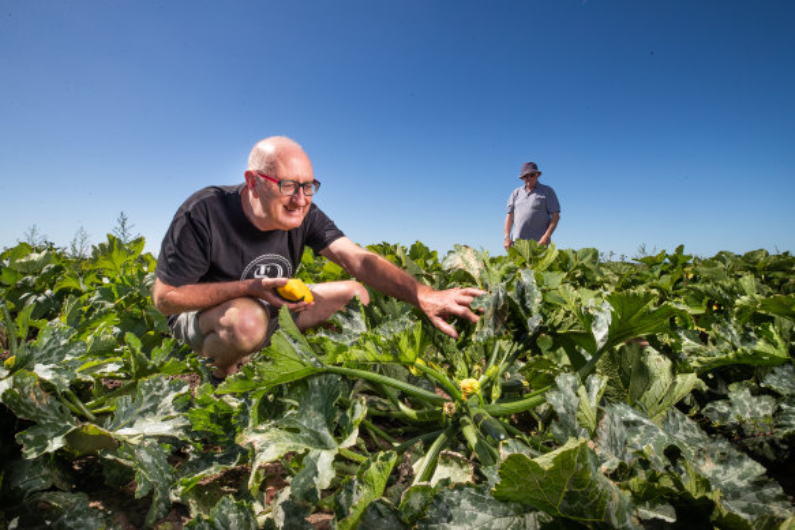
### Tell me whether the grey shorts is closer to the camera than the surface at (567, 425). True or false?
false

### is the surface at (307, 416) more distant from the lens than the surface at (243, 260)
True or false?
false

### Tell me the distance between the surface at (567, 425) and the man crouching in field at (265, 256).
about 3.4 feet

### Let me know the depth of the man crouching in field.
about 4.9 feet

